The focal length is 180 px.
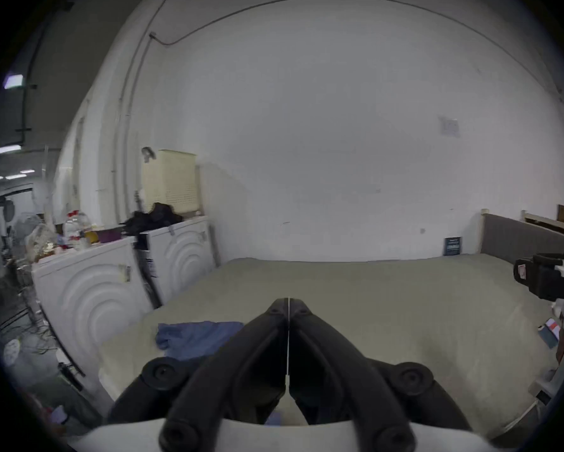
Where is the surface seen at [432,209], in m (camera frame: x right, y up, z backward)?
(1.037, 0.113, -0.947)

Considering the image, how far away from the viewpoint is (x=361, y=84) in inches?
37.33

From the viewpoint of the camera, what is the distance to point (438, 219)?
0.938 metres

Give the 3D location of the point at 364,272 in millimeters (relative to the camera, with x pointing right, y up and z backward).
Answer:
(493, -280, -982)

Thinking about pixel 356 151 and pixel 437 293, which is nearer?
pixel 437 293

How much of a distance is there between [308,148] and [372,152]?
45.0 cm

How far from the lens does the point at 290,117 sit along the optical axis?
1.186m

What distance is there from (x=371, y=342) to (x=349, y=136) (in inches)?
46.49

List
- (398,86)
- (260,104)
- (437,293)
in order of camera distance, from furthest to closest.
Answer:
(260,104), (398,86), (437,293)

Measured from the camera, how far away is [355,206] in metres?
1.152

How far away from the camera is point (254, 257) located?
1.523m

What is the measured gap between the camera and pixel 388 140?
38.65 inches

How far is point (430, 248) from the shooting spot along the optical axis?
989mm

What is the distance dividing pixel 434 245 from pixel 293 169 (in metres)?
1.177

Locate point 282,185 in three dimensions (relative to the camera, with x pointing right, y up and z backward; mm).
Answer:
(2, 300, -1313)

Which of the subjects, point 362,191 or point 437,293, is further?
point 362,191

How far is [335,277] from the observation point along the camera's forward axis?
0.981 m

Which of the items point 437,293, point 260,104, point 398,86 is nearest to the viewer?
point 437,293

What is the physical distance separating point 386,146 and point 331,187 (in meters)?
0.488

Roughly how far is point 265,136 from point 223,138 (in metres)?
0.416

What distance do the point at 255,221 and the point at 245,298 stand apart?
74.5 centimetres

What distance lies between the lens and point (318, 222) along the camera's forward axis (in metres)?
1.266

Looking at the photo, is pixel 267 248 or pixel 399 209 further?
pixel 267 248
